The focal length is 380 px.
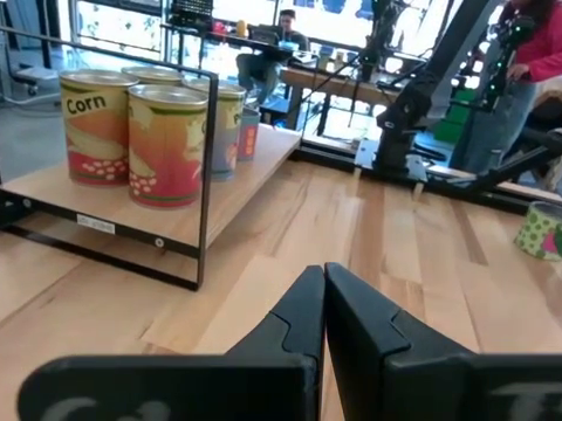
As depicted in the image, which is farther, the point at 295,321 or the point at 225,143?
the point at 225,143

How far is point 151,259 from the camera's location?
1.166ft

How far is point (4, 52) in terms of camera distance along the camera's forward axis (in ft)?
9.466

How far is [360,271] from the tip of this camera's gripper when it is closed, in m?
0.301

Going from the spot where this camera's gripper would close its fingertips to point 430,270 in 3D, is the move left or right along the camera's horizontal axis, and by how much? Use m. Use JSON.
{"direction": "right", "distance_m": 0.156}

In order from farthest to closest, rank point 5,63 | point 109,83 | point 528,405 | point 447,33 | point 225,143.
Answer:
point 5,63, point 447,33, point 225,143, point 109,83, point 528,405

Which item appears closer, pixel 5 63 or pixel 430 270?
pixel 430 270

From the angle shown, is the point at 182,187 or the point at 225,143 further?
the point at 225,143

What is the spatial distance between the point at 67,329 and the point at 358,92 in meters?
1.740

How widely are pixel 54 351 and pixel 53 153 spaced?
253.3 centimetres

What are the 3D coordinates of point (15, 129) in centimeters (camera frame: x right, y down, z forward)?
(-183.2, -56.3, 262.9)

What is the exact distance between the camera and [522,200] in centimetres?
63.4

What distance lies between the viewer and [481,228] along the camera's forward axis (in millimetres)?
549

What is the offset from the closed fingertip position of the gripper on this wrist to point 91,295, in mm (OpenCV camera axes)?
(-162, 47, 193)

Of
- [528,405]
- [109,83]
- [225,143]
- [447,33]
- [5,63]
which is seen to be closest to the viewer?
[528,405]

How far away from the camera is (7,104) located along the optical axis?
296.5 cm

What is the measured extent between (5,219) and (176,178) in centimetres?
16.7

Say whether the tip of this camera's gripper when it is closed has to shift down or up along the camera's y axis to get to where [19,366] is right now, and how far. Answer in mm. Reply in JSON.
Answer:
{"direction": "down", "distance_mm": 78}

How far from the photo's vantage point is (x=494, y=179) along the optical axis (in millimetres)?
628

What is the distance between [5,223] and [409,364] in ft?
1.345

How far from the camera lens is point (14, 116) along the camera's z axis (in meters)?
2.853

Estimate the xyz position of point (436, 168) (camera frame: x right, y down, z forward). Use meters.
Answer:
(0.292, -0.078, 0.708)

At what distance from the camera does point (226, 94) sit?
0.386 metres

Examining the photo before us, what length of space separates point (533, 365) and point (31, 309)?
0.327 m

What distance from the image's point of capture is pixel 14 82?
3.173m

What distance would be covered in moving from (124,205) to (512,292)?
41.2 cm

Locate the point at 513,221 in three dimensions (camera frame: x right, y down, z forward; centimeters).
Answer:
(36.9, 1.8, 59.2)
